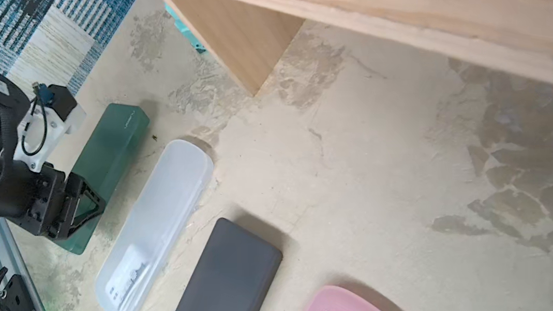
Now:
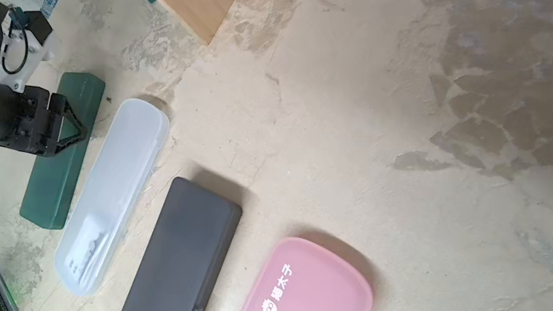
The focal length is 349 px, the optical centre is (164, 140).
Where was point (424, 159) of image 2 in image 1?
[463, 223]
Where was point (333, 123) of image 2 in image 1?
[373, 182]
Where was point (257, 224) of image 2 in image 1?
[297, 270]
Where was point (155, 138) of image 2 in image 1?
[200, 178]
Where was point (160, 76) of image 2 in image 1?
[205, 121]
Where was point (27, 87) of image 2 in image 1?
moved
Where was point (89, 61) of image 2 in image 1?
[137, 100]
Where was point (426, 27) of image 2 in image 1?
[464, 101]
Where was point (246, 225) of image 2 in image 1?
[286, 270]
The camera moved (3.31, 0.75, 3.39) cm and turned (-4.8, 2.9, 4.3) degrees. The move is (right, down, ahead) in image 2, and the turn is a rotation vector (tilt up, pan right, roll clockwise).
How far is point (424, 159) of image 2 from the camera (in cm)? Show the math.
Match in image 1: (463, 223)
Lens distortion: small
Without the rotation = (463, 223) rotated by (4.8, -2.9, -4.3) degrees = (434, 169)
Parallax in x = 434 - 424 = 10 px
Pixels from centre = 434 - 164 = 270 px
Depth = (focal length · move right - pixels from centre · move ahead) / parallax = (349 · 3.31 - 270 · 3.39) / 10 = (1155.19 - 915.3) / 10 = 239.89 / 10 = 24.0 cm
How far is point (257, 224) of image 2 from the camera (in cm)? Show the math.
Match in image 1: (297, 270)
Lens distortion: small, but non-square pixels can throw off triangulation
Depth by eye ≈ 31.0 cm
